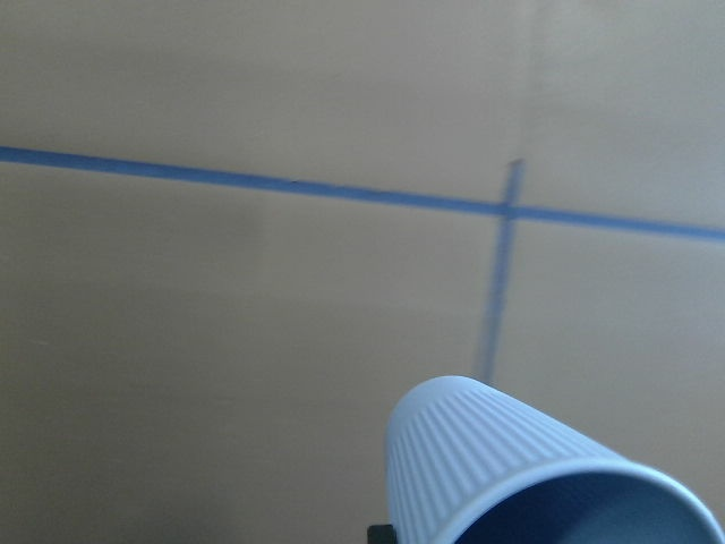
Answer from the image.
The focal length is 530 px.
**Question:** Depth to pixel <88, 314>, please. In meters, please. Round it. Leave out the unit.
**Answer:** 0.37

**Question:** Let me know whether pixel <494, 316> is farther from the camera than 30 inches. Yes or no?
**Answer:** no

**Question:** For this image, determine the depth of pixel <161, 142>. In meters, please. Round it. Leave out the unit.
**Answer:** 0.37

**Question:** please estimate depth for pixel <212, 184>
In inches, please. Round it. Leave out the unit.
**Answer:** 15

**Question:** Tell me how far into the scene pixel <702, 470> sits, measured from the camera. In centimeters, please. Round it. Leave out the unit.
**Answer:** 46

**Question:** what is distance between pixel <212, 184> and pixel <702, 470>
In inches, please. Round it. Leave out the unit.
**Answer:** 19

